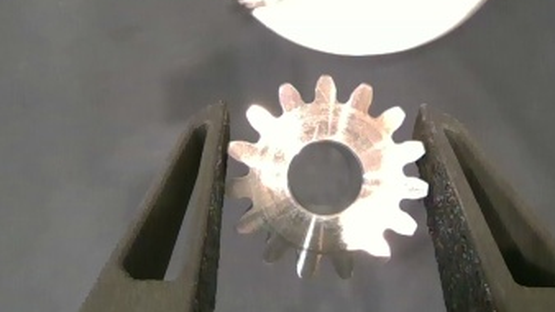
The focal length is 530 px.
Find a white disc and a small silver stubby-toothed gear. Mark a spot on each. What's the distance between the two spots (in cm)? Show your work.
White disc: pixel (358, 2), depth ≈ 23.4 cm
Small silver stubby-toothed gear: pixel (311, 232), depth ≈ 10.6 cm
Offset across the image ≈ 8.4 cm
Depth offset = 23.4 - 10.6 = 12.8 cm
Straight-line distance = √(offset across the image² + depth offset²) = √(8.4² + 12.8²) = 15.3 cm
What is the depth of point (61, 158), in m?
0.235
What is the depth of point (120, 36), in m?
0.231
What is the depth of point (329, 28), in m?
0.235
